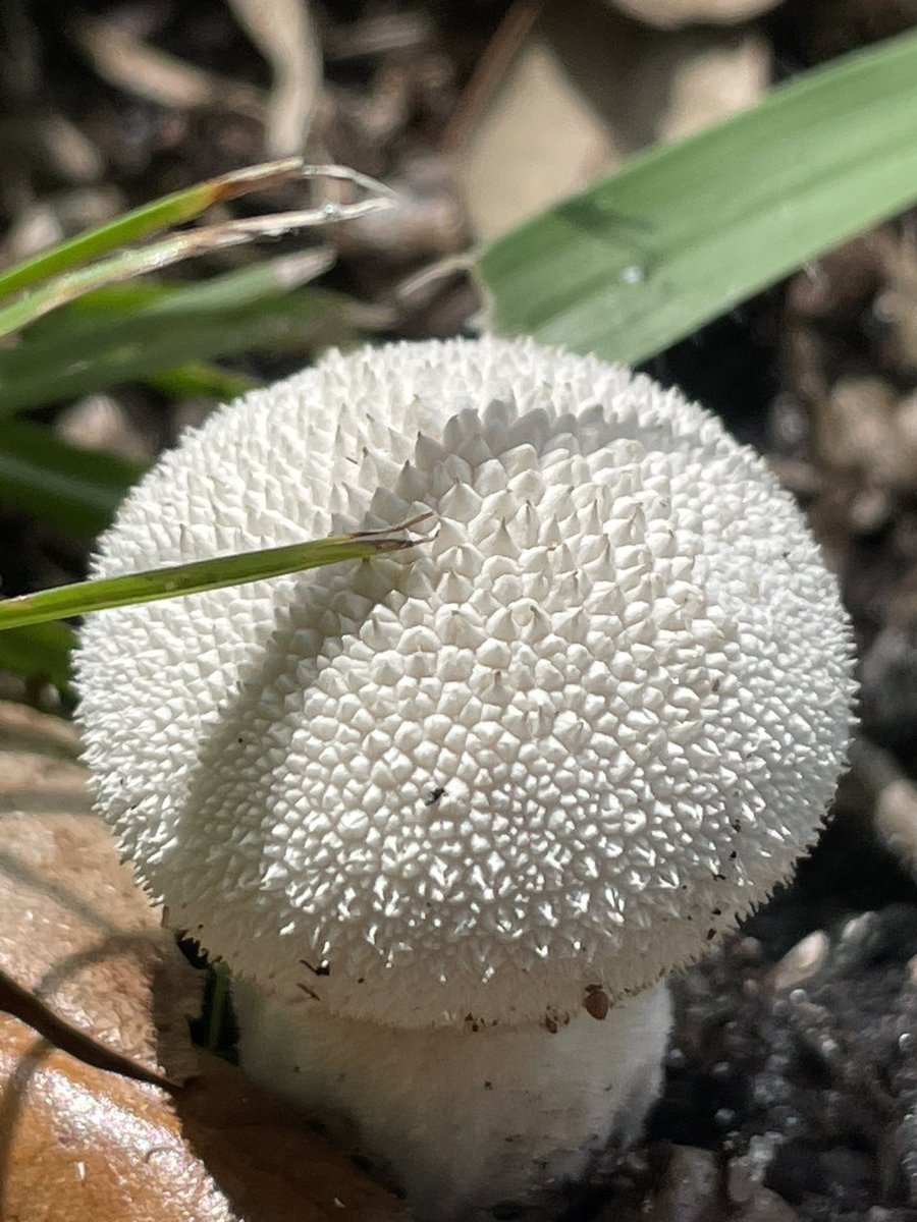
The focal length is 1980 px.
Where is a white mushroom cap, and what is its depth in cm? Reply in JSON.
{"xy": [470, 686], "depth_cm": 10.2}
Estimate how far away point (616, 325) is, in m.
0.14
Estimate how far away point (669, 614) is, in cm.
10.5
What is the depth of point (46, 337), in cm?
15.1
